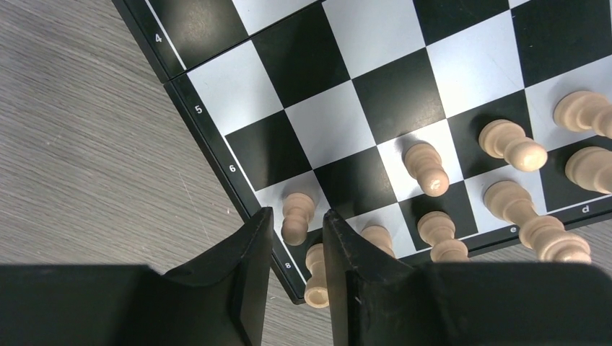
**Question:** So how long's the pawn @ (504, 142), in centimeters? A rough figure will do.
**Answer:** It measures roughly 3 centimeters.

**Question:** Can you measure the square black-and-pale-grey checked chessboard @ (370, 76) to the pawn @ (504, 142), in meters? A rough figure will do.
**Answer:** ~0.06 meters

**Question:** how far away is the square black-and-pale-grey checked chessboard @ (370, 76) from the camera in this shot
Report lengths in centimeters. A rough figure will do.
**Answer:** Approximately 13 centimeters.

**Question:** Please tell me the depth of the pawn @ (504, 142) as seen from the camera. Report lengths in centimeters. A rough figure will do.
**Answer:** Somewhere near 12 centimeters.

